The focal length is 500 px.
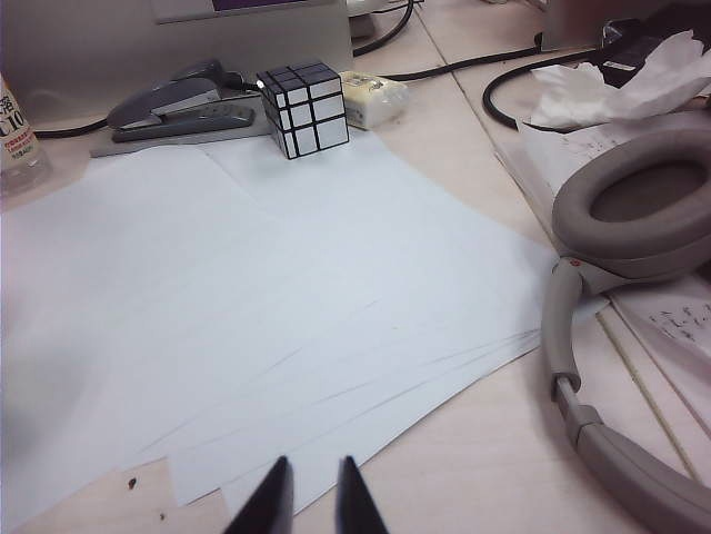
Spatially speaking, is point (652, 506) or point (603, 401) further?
point (603, 401)

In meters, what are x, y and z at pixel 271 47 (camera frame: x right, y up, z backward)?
(-0.094, 0.227, -0.528)

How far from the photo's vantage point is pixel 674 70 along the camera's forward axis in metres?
0.37

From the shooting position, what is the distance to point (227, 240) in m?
0.35

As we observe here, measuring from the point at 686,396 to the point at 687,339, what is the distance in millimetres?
29

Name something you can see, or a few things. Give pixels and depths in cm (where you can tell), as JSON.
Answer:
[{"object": "stapler", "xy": [178, 106], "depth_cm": 47.5}, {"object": "mirror cube", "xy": [303, 108]}]

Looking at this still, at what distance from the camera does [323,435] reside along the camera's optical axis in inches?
8.94

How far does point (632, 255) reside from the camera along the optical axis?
239mm

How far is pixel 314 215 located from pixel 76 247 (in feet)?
0.56

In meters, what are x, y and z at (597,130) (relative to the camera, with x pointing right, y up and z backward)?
(0.183, 0.105, -0.396)

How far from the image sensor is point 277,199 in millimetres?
385

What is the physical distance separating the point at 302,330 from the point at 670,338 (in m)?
0.18

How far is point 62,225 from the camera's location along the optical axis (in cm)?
39.1

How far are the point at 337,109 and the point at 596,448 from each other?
326 millimetres

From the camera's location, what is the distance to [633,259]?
0.24 metres

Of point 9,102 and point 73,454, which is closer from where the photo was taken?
point 73,454

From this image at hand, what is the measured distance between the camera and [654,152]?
0.27 metres
